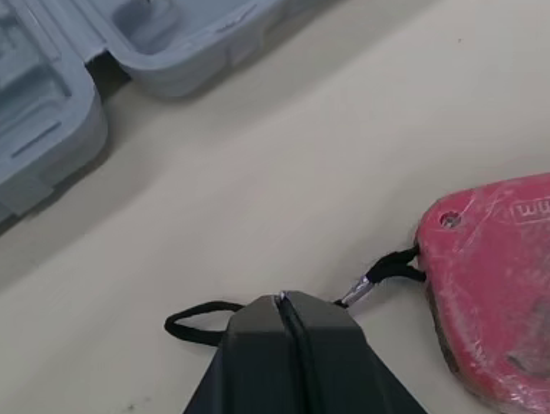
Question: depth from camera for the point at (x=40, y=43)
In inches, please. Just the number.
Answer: 6.7

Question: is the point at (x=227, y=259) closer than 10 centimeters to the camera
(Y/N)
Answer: N.

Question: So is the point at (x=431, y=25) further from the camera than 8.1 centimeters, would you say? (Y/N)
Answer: Y.

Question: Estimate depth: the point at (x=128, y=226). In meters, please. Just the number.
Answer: 0.167

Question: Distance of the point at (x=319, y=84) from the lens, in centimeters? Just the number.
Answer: 18.4

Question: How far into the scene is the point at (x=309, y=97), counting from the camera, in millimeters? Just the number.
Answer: 183

